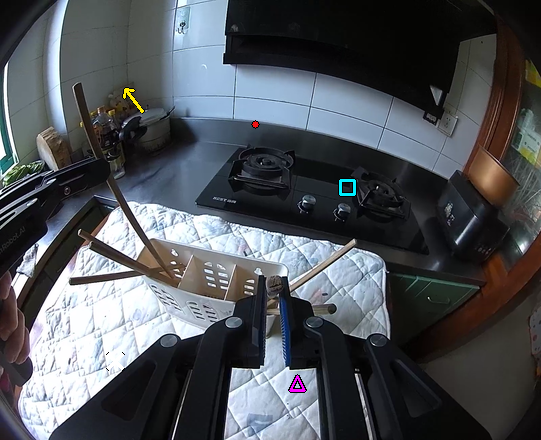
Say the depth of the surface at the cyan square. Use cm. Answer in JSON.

{"result_cm": 72.7}

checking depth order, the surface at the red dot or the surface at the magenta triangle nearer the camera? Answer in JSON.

{"result": "surface at the magenta triangle"}

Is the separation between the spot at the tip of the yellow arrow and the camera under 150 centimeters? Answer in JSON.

{"result": true}

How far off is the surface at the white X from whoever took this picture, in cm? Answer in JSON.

{"result_cm": 23.3}

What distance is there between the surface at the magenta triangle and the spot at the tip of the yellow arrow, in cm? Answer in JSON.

{"result_cm": 134.2}

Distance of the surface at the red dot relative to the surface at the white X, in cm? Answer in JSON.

{"result_cm": 92.5}

